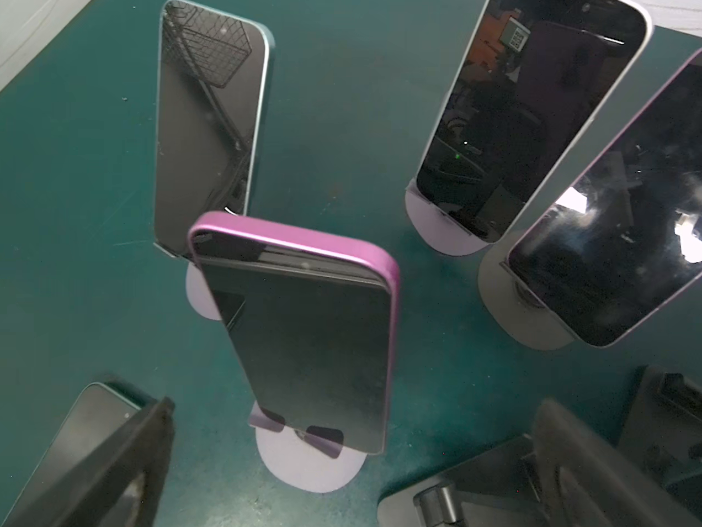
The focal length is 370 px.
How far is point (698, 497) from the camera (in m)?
0.18
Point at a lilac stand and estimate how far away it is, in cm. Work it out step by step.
Pixel: (442, 233)
Edges: (404, 198), (469, 253)
Size in pixels = √((469 − 404)² + (253 − 198)²) = 85 px
Physical size ≈ 6.8 cm
Distance = focal length × physical size / size in pixels = 370 × 6.8 / 85 = 29.6 cm
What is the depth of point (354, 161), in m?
0.35
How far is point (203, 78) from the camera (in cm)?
20.3
